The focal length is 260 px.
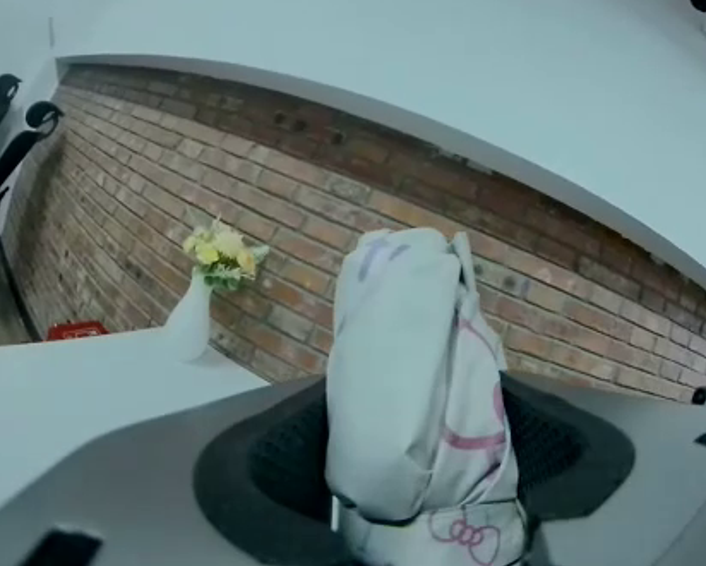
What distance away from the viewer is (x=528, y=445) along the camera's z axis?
3.07 inches

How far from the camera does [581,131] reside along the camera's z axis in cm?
35.2

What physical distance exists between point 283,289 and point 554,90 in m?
0.79

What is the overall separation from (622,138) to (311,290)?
0.83m

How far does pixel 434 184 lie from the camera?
0.56 m

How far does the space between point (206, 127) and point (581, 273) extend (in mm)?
1139

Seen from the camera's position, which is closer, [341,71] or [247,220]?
[341,71]

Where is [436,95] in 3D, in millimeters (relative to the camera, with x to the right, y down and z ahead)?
(153, -378, 419)

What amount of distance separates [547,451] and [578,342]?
644mm

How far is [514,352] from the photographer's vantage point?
1.712 feet

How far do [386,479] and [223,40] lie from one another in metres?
0.94

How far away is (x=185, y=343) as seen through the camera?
1.823 ft

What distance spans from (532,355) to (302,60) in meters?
0.88

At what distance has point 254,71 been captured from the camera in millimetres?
521

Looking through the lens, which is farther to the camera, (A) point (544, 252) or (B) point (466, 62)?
(A) point (544, 252)

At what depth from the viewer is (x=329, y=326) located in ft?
2.00

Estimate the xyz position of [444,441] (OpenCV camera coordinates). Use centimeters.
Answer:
(3.1, 6.0, 8.6)

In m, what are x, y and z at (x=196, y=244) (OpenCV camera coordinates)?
(-0.340, -0.074, 0.536)

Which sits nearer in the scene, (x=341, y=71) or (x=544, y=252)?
(x=341, y=71)

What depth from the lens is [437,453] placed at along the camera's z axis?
85mm

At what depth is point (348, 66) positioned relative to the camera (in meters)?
0.46
